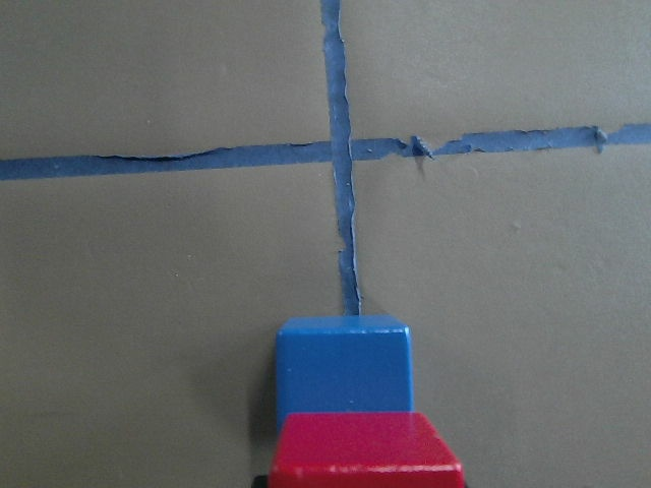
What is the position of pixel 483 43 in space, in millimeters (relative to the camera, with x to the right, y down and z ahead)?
(77, -100, 231)

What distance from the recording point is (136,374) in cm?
21.9

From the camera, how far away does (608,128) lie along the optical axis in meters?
0.230

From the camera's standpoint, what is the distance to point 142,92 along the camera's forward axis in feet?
0.742

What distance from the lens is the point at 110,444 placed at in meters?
0.217

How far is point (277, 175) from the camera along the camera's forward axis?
0.739 ft

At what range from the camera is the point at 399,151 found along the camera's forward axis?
22.7 cm

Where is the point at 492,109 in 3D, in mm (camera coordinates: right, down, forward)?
(81, -67, 229)

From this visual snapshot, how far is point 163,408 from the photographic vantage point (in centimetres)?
21.8

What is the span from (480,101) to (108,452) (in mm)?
241

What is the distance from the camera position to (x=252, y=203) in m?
0.224

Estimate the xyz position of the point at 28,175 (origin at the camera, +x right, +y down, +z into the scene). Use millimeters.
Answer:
(-140, -34, 223)

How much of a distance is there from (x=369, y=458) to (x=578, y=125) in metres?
0.190

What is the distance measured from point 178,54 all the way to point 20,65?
0.076 metres

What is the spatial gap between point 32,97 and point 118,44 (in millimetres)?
48

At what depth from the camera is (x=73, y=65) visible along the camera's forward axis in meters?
0.226

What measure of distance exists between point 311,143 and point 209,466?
157 millimetres
